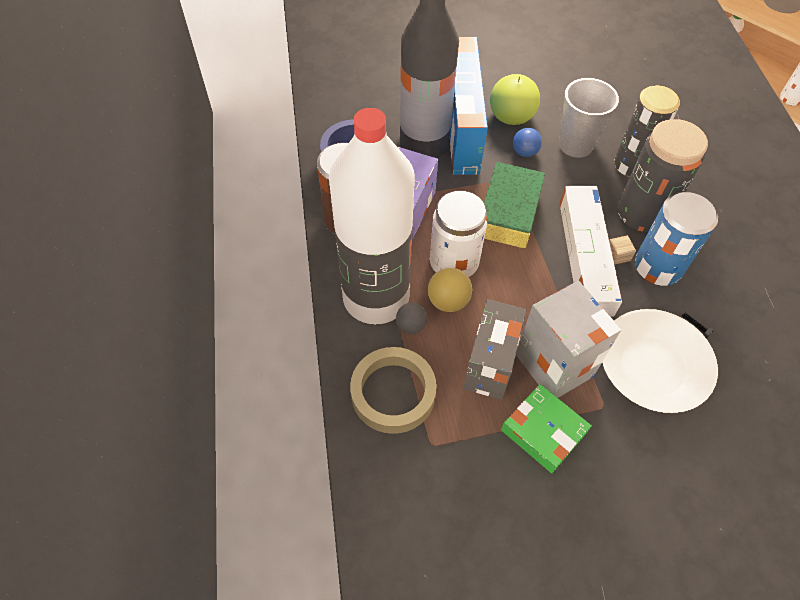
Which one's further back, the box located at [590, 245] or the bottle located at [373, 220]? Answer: the box
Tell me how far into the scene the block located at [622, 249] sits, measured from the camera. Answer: 35.9 inches
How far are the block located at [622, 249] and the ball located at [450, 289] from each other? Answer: 9.9 inches
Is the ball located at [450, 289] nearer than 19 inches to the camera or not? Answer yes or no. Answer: no
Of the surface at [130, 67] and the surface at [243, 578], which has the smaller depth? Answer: the surface at [130, 67]
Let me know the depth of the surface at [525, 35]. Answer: 46.5 inches
